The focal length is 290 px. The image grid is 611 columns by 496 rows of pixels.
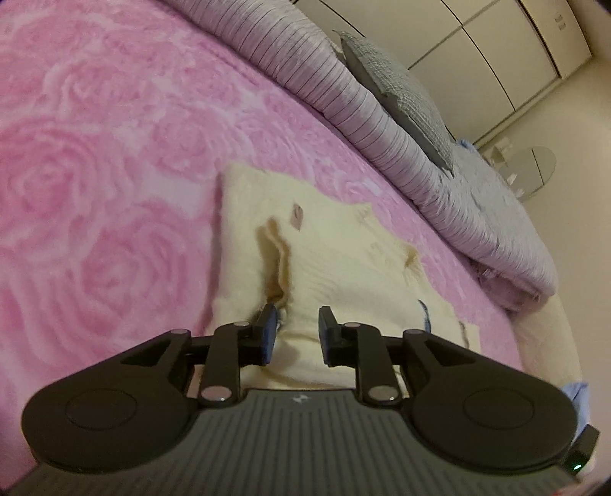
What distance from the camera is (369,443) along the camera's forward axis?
45 millimetres

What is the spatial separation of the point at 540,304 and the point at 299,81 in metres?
1.298

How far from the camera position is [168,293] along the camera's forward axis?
0.162 m

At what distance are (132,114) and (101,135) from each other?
0.163 feet

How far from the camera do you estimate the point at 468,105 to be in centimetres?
168.7

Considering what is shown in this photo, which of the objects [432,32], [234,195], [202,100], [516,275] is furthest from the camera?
[432,32]

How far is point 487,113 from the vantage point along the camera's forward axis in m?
1.684

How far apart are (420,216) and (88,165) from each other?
0.703 metres

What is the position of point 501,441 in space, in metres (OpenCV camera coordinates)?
(0.042, 0.040, 0.037)

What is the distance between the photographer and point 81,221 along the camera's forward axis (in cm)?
14.0

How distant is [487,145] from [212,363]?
2.488 metres

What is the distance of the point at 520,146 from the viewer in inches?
61.62

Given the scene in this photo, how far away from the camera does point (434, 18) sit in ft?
4.240

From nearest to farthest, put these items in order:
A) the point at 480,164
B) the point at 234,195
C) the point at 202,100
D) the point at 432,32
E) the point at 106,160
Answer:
the point at 106,160, the point at 234,195, the point at 202,100, the point at 480,164, the point at 432,32

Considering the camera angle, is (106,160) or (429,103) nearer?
(106,160)

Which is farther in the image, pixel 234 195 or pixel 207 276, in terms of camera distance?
pixel 234 195

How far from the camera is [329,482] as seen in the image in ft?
0.119

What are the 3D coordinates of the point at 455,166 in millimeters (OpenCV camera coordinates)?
(618, -313, 973)

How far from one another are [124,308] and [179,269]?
5.0cm

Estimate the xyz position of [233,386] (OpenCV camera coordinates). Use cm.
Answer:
(-1.6, 3.5, 6.4)

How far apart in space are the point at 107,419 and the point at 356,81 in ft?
2.066

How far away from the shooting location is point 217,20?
41.0cm

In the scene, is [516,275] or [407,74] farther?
[516,275]
